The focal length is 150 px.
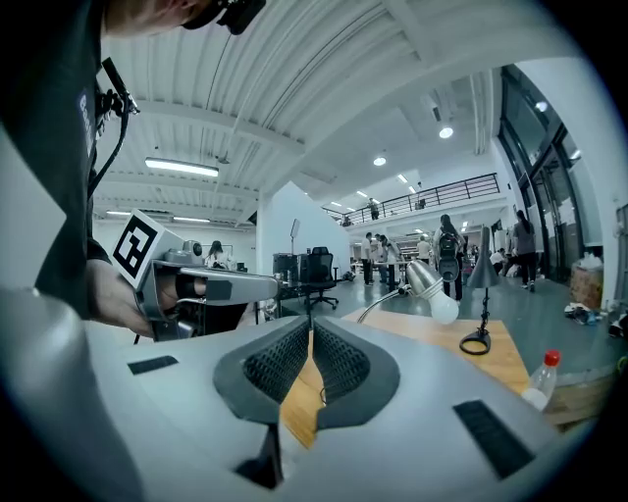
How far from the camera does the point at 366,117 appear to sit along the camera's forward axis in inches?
48.56

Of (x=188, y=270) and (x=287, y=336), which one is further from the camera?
(x=188, y=270)

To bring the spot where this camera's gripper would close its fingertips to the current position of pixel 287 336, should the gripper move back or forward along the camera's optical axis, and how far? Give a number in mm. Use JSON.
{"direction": "back", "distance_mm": 26}

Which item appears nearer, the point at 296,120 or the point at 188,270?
the point at 188,270

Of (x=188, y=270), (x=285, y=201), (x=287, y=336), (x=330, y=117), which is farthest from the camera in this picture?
(x=285, y=201)

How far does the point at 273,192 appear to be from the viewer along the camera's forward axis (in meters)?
2.881

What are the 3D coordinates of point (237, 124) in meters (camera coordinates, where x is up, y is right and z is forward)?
(1.339, -0.807, 1.240)

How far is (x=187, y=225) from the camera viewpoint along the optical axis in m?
3.532

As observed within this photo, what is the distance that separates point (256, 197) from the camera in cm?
313.1

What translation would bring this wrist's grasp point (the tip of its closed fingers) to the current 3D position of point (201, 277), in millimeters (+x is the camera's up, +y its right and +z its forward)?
(24, -94, 10)

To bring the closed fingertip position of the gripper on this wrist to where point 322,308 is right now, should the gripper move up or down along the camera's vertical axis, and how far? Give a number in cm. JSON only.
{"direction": "down", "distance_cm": 109.9}

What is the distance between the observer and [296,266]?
132.92 inches

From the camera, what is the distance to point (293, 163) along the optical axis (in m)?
2.050

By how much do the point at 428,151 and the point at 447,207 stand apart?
198.5cm

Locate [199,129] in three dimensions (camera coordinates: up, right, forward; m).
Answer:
(1.497, -1.438, 1.320)

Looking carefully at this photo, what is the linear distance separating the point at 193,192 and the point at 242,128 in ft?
7.857

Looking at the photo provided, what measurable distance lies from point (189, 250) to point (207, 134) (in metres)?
2.324

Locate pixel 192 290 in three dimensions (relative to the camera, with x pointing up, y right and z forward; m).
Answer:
(-0.041, -0.112, 0.114)

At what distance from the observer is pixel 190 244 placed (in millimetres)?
155

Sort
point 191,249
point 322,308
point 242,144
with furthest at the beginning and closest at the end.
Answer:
point 322,308 → point 242,144 → point 191,249

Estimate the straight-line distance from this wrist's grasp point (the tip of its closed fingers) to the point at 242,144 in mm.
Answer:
2451

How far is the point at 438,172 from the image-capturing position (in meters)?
4.012

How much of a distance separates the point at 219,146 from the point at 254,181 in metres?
1.080

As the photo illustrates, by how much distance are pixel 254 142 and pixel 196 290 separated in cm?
235.0

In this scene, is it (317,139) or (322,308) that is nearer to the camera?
(317,139)

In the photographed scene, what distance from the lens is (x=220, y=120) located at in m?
1.166

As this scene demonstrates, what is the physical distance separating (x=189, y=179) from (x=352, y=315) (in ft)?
11.527
